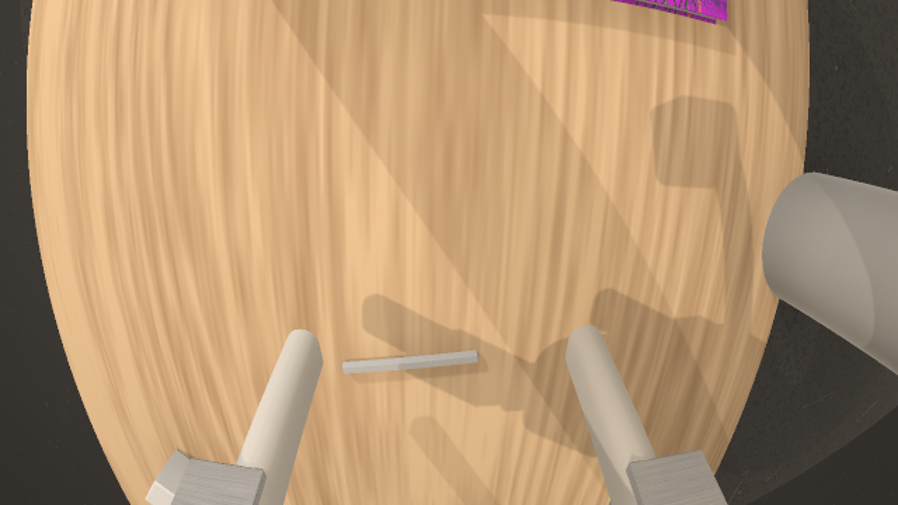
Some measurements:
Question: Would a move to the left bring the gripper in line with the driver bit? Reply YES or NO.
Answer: YES

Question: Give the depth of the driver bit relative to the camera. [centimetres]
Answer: about 19.1 cm

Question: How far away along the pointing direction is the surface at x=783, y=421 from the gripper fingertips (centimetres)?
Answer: about 2.3 cm

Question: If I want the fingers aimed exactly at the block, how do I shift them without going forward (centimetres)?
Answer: left by 16.0 cm and down by 10.5 cm

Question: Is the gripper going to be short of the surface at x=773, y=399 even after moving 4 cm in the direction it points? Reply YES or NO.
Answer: NO

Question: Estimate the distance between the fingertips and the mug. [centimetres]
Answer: about 17.1 cm

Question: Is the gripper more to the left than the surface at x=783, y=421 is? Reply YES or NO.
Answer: YES

